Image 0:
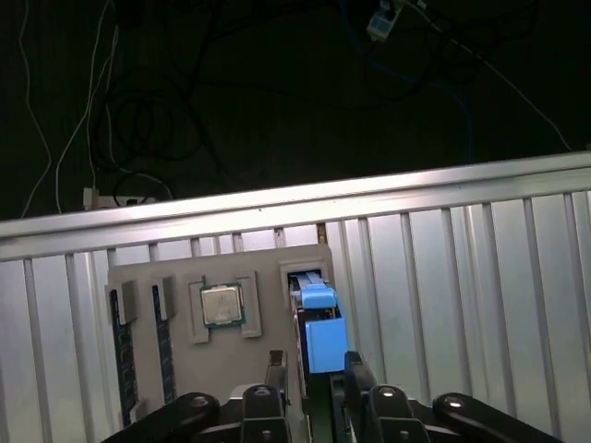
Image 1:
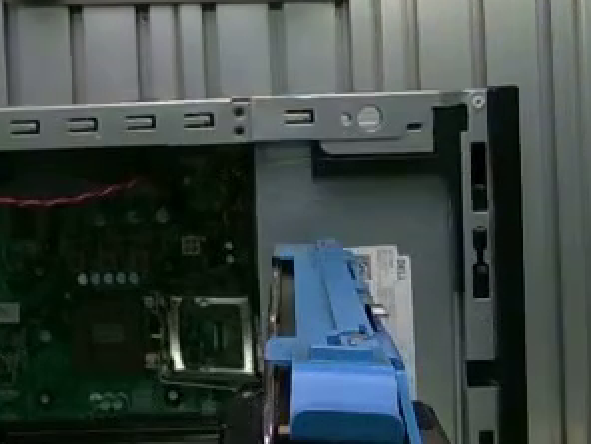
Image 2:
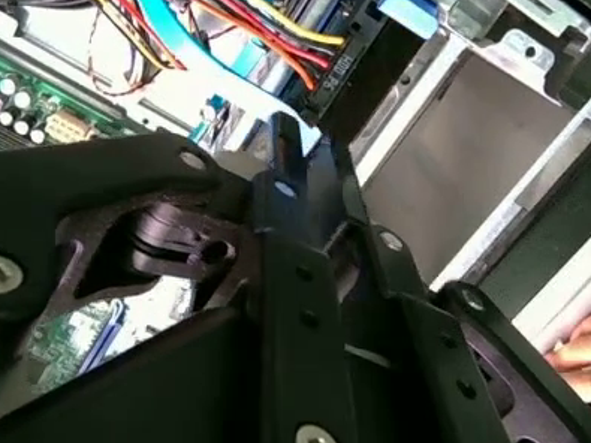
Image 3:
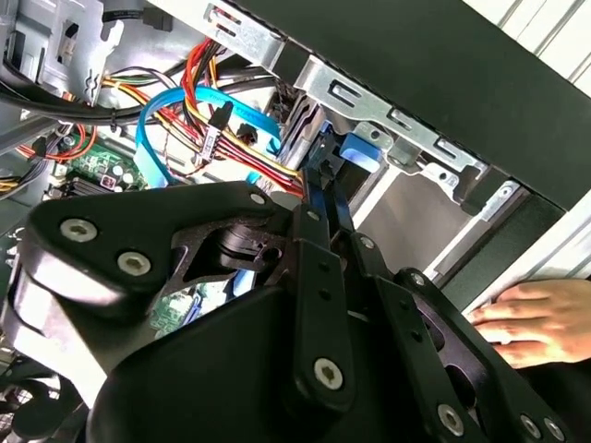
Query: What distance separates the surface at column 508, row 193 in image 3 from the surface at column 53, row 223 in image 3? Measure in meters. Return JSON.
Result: {"result_m": 0.159}
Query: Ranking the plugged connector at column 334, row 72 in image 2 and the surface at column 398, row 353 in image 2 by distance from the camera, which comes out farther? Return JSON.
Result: {"result": "plugged connector at column 334, row 72 in image 2"}
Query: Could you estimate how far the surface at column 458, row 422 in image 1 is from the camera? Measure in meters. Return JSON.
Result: {"result_m": 0.326}
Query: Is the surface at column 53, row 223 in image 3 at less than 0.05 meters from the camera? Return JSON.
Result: {"result": false}
